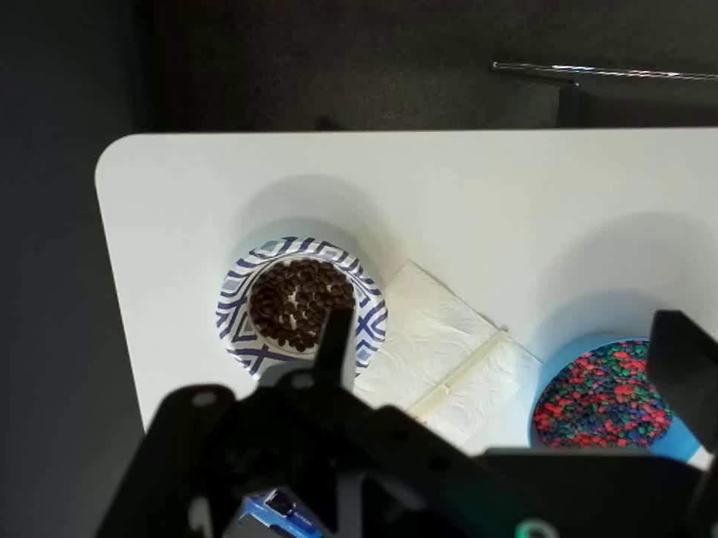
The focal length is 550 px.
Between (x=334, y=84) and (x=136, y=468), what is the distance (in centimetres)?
117.1

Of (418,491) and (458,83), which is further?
(458,83)

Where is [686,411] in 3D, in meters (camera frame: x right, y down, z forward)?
(0.083, 0.036, 0.134)

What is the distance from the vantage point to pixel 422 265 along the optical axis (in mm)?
512

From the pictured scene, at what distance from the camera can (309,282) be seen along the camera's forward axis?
513mm

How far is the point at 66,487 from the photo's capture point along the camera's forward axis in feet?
3.06

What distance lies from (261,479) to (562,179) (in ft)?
1.44

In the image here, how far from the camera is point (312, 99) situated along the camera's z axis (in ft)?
3.91

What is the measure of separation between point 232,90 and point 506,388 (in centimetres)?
91.1

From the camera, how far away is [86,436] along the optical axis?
0.91 m

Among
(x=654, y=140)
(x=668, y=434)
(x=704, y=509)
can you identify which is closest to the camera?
(x=704, y=509)

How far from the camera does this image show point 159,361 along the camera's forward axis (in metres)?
0.55

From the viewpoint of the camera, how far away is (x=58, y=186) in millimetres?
796

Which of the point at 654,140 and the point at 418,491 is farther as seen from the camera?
the point at 654,140

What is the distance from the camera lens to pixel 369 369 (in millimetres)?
546

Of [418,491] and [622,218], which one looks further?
[622,218]

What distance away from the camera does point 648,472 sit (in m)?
0.09

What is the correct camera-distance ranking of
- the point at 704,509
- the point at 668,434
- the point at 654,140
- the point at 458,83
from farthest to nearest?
the point at 458,83
the point at 668,434
the point at 654,140
the point at 704,509

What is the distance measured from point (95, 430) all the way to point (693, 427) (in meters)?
0.95

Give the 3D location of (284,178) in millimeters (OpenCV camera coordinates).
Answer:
(-64, -80, 487)

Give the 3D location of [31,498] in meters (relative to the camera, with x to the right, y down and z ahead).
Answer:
(-0.531, 0.374, 0.935)

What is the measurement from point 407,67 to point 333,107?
182 millimetres

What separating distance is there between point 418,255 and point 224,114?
0.84 metres
